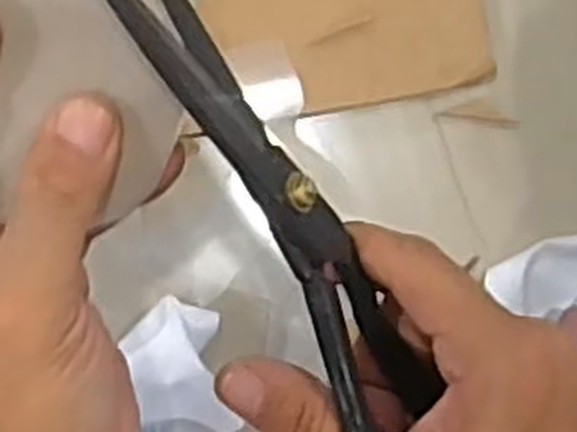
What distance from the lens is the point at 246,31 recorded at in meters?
0.528

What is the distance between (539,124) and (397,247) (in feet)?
0.837

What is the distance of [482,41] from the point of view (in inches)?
21.22

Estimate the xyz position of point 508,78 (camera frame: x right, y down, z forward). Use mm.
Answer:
(115, -71, 548)

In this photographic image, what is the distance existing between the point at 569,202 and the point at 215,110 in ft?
1.011

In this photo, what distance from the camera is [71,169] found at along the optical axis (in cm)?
27.4

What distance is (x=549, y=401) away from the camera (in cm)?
29.1

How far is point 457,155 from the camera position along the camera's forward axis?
54.4cm

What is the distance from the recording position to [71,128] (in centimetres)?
27.9

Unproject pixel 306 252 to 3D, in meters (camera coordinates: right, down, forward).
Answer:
(0.005, 0.011, 0.303)

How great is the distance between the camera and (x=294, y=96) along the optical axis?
52.9 centimetres

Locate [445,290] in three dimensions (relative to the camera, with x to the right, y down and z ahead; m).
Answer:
(0.046, 0.022, 0.302)

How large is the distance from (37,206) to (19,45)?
1.76 inches

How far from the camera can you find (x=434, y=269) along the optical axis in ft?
1.007

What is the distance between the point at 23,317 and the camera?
25.9cm
